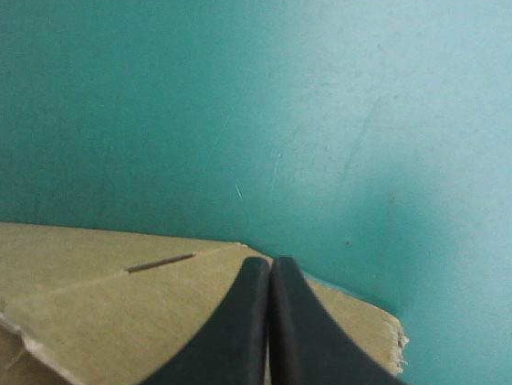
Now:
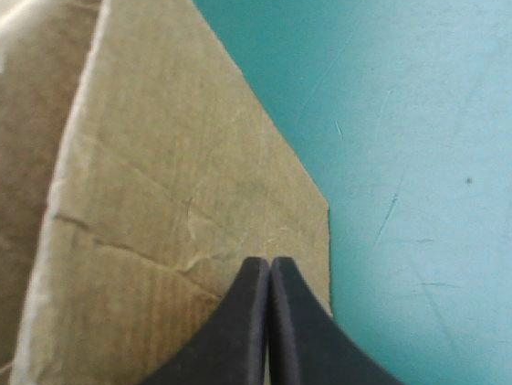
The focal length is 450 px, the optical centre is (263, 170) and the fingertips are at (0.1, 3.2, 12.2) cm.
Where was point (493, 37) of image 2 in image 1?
[368, 102]
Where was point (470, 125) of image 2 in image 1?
[349, 191]
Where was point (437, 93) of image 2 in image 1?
[320, 159]
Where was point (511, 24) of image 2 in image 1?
[383, 87]
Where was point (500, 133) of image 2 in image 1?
[373, 199]
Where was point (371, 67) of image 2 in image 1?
[263, 129]
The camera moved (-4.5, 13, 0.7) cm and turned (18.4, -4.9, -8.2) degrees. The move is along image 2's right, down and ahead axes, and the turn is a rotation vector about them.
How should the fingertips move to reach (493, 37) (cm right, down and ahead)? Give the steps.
Same point in image 1: (368, 102)
Lens distortion: small
With the camera's turn undone = (368, 102) rotated by (-18.4, 4.9, 8.2) degrees = (409, 267)
Disparity in y = 267 - 37 = 230 px
Pixels from centre = 267 - 170 = 97 px
Depth = (focal length * move down - pixels from centre * move ahead) / disparity = (450 * 13 - 97 * 0.7) / 230 = (5850 - 67.9) / 230 = 5782.1 / 230 = 25.1 cm
Right of the camera ≈ 12.7 cm
Down from the camera ≈ -7.3 cm
From the fingertips = (right, down, depth) - fingertips = (12.7, -7.3, 25.1) - (0.1, 3.2, 12.2) = (12.6, -10.5, 12.9) cm
Between the fingers? no
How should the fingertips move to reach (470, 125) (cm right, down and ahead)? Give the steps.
Same point in image 1: (349, 191)
Lens distortion: small
With the camera's turn undone = (349, 191) rotated by (-18.4, 4.9, 8.2) degrees = (383, 362)
Disparity in y = 362 - 125 = 237 px
Pixels from centre = 362 - 170 = 192 px
Depth = (focal length * move down - pixels from centre * move ahead) / disparity = (450 * 13 - 192 * 0.7) / 237 = (5850 - 134.4) / 237 = 5715.6 / 237 = 24.1 cm
Right of the camera = (x - centre x) * depth / focal length = (470 - 263) * 24.1 / 450 = 11.1 cm
Down from the camera = (y - centre y) * depth / focal length = (125 - 170) * 24.1 / 450 = -2.4 cm
From the fingertips = (right, down, depth) - fingertips = (11.1, -2.4, 24.1) - (0.1, 3.2, 12.2) = (11.0, -5.6, 11.9) cm
Between the fingers? no
